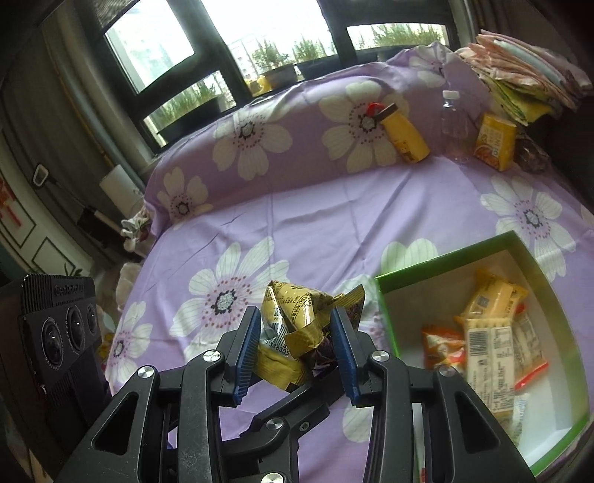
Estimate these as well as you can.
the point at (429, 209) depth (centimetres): 34.3
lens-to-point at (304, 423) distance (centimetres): 7.7
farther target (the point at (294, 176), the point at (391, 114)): point at (294, 176)
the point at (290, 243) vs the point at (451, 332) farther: point at (290, 243)
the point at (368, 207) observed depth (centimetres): 40.0
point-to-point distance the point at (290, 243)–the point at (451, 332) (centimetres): 30.1
